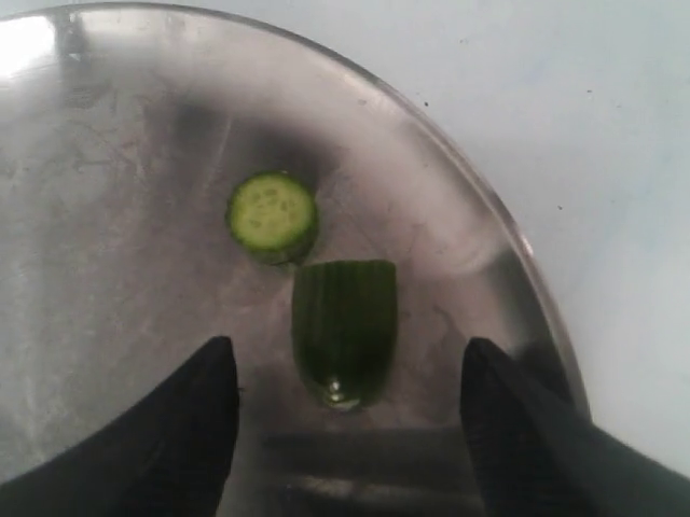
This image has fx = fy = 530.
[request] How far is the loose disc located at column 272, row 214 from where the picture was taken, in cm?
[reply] 13.5 cm
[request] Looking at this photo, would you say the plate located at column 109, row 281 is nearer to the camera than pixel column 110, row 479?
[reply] No
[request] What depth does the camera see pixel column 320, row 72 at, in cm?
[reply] 16.7 cm
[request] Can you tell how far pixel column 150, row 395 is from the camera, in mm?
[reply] 90 mm
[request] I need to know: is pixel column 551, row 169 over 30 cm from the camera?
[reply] No
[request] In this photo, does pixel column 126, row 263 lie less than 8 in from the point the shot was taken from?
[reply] Yes
